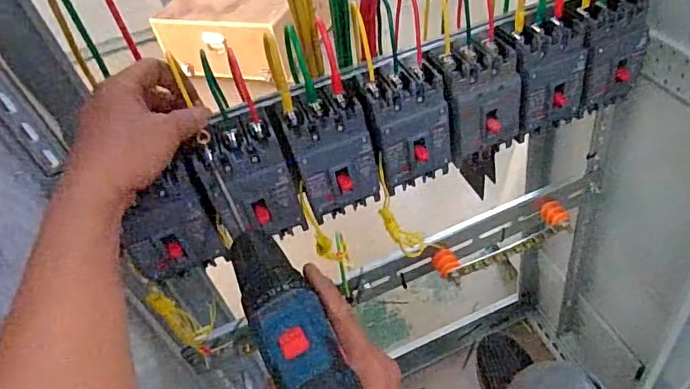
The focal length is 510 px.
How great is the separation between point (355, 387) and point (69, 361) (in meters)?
0.160

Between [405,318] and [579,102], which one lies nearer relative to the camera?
[579,102]

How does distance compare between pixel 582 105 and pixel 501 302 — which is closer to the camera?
pixel 582 105

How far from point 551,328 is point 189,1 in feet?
6.491

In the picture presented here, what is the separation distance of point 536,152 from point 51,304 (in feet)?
2.736

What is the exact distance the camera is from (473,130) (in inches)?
20.75

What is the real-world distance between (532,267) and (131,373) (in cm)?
106.8

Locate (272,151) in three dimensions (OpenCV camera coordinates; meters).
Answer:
(-0.065, -0.040, 0.477)

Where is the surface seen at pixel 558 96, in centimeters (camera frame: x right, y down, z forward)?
(23.6, -10.7, 53.9)

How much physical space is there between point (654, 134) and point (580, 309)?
489 mm

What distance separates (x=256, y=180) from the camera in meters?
0.483

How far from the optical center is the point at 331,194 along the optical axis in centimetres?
51.6

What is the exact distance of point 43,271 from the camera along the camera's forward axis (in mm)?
315

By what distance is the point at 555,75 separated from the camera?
20.66 inches

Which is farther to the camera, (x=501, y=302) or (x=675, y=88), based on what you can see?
(x=501, y=302)

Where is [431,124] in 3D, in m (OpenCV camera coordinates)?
(0.089, -0.071, 0.507)

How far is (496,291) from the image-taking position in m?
1.343

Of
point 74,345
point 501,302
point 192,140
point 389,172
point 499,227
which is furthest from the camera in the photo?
point 501,302

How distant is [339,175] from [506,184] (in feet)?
3.166

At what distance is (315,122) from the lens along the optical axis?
48.5 cm

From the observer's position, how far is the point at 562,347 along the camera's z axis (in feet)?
3.901

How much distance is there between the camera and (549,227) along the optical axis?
75.6 cm

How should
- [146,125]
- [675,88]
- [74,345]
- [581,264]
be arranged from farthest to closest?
[581,264] → [675,88] → [146,125] → [74,345]
